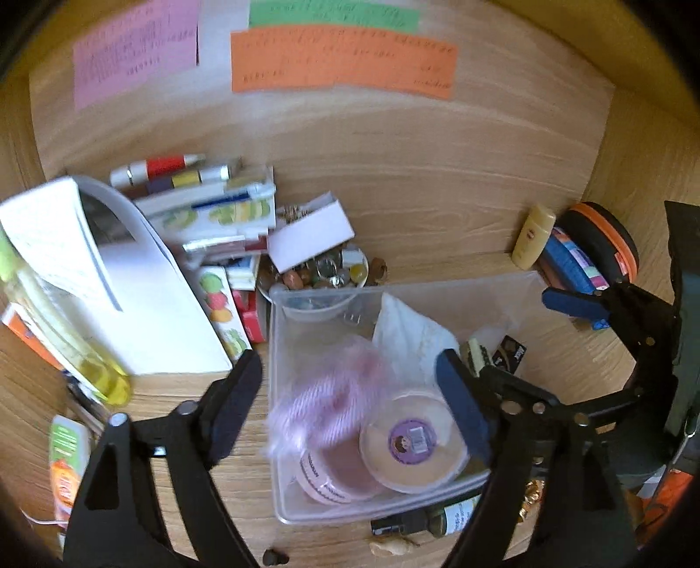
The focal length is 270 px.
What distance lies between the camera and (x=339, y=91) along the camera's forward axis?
0.632 feet

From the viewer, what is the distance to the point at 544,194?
1.022 feet

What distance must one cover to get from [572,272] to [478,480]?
308mm

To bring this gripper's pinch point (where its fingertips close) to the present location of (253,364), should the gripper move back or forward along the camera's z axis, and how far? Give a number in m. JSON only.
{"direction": "back", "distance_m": 0.030}

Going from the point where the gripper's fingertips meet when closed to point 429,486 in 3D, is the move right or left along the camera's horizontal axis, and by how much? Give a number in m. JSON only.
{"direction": "right", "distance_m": 0.043}

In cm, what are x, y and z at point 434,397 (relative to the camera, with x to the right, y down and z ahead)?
(4.7, 6.5, 13.7)

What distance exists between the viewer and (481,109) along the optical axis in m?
0.219

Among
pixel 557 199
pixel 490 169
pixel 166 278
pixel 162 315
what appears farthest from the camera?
pixel 557 199

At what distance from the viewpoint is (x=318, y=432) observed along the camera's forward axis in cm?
11.9

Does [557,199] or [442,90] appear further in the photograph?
[557,199]

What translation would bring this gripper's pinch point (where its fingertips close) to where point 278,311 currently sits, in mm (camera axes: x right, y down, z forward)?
(-52, -14, 61)

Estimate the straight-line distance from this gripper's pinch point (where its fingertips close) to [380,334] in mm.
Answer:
63

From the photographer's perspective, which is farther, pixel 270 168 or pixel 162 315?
pixel 270 168

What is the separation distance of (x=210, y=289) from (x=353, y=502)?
0.555 feet

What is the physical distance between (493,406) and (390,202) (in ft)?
0.813

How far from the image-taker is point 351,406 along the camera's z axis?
0.407ft

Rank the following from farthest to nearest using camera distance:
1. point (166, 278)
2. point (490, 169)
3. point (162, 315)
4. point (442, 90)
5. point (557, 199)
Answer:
1. point (557, 199)
2. point (490, 169)
3. point (442, 90)
4. point (162, 315)
5. point (166, 278)

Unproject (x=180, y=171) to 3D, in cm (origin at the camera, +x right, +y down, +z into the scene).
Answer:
(-13.9, -9.1, 17.5)

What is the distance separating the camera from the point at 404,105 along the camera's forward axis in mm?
210

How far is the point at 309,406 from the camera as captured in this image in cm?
11.7

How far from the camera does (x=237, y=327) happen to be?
206 millimetres

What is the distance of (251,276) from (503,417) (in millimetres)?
173

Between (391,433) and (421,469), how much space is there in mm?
29

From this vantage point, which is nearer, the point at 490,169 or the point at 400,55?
the point at 400,55

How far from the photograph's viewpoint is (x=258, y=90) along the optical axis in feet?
0.578

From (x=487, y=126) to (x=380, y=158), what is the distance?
5.23 inches

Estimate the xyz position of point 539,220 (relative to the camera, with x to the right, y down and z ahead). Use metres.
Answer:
(0.259, -0.084, 0.295)
